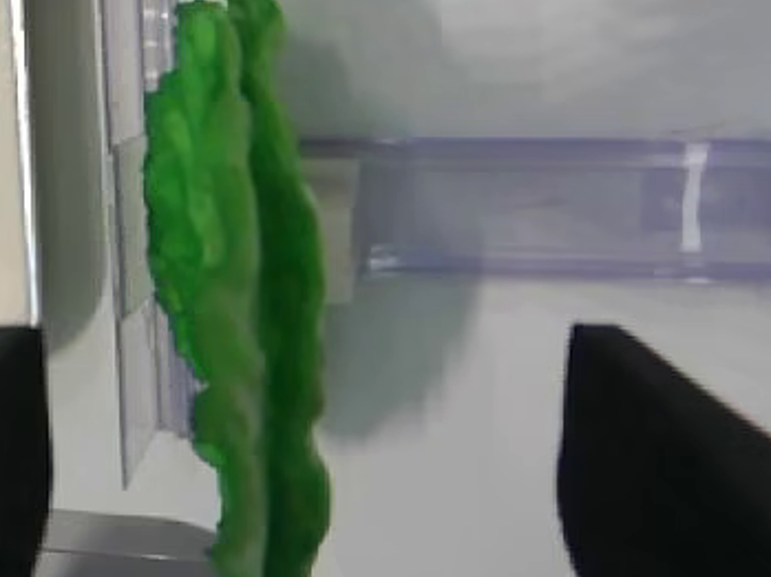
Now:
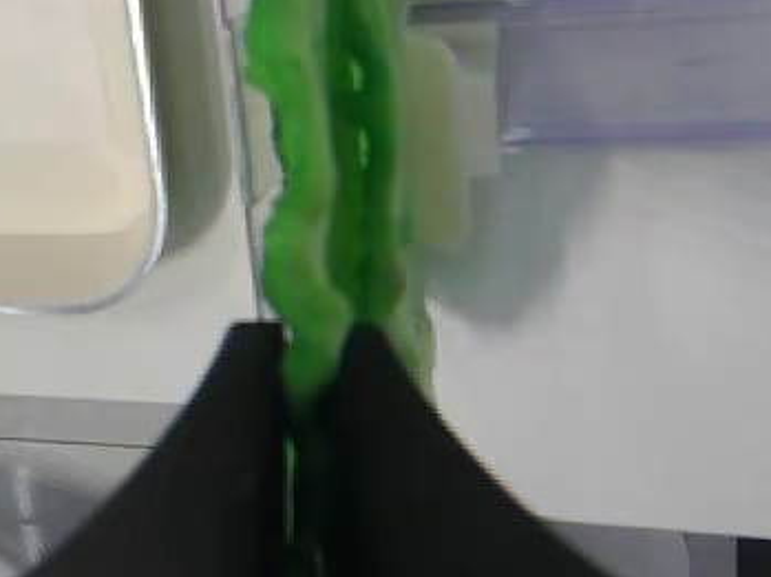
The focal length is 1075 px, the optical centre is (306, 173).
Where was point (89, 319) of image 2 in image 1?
out of view
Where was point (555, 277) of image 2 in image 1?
[407, 398]
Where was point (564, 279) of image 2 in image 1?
[415, 400]
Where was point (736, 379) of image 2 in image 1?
hidden
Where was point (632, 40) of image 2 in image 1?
[480, 185]
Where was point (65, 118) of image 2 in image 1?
out of view
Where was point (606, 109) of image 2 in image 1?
[456, 245]
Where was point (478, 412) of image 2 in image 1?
hidden
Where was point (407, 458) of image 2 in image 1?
on the gripper
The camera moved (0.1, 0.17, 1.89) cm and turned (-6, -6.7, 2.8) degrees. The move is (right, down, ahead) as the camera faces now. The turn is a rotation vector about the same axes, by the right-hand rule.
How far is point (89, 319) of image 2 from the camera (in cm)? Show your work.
Match in image 1: out of view, so can't triangulate
Estimated depth ≈ 28.4 cm
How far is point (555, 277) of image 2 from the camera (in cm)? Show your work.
Match in image 1: (407, 398)
Lens distortion: small
Without the rotation = (407, 398) rotated by (6, 6.7, -2.8) degrees = (541, 277)
Disparity in x = 541 - 555 = -14 px
Pixels from centre = 541 - 306 = 235 px
Depth = (focal length · move right - pixels from centre · move ahead) / disparity = (1075 · 0.1 - 235 · 1.89) / (-14) = (107.5 - 444.15) / (-14) = -336.65 / (-14) = 24.0 cm
